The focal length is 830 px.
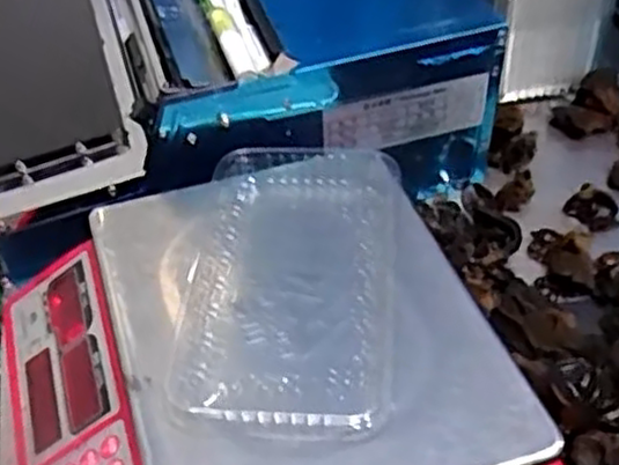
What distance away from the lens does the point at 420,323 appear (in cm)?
50.9

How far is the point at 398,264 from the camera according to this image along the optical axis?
547 mm

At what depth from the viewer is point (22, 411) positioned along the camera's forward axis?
1.846 feet

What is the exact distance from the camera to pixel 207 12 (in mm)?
709

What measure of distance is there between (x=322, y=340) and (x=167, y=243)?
14.7 cm

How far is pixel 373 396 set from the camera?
1.514ft

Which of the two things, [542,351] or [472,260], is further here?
[472,260]

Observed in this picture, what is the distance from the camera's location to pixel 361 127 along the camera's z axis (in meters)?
0.695

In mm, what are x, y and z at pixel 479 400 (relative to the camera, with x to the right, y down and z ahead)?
(96, 95, 464)

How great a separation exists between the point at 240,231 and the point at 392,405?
0.626ft

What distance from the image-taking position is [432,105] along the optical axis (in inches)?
27.53

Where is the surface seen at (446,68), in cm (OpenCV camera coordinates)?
(10.8, -12.9, 68.3)

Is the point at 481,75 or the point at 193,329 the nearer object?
the point at 193,329

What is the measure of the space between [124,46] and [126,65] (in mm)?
19

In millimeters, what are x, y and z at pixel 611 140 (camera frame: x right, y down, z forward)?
(283, -85, 801)

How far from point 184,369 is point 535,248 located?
0.350 m

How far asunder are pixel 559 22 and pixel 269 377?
51.6 centimetres

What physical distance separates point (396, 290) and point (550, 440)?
136 millimetres

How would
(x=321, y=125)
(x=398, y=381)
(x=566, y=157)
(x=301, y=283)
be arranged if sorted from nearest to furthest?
(x=398, y=381), (x=301, y=283), (x=321, y=125), (x=566, y=157)

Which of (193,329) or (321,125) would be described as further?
(321,125)

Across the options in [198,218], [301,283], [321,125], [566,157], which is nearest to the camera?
[301,283]

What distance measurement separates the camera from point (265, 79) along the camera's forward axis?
25.24 inches

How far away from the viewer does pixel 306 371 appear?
47.9 cm
